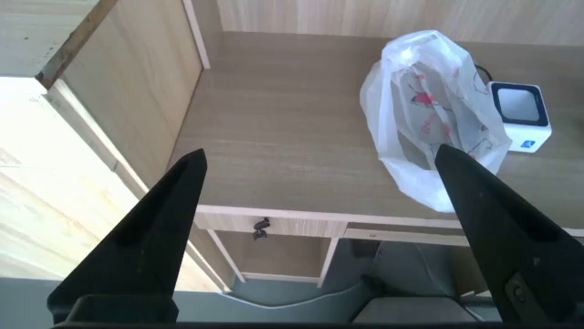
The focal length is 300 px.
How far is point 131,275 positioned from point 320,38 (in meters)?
0.716

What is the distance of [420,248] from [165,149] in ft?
3.209

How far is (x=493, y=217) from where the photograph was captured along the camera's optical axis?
0.097m

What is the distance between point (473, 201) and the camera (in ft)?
0.352

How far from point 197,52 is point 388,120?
397mm

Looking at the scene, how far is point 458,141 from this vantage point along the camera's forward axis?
523mm

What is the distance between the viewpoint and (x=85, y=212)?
1.624 ft

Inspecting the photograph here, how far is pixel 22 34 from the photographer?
0.955 feet

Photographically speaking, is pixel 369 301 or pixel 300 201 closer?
pixel 300 201

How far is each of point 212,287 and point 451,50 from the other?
0.878 m

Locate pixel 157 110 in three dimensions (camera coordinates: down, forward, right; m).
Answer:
(-0.094, 0.464, -0.200)

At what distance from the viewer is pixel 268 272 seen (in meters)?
0.986

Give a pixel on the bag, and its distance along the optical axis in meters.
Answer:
[433,110], 0.567 meters

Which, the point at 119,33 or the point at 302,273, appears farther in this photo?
the point at 302,273

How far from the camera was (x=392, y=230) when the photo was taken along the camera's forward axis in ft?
1.818

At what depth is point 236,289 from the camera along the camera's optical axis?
106.2cm

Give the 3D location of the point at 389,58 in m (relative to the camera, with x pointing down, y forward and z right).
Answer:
(-0.189, 0.507, 0.166)

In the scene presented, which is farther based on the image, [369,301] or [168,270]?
[369,301]
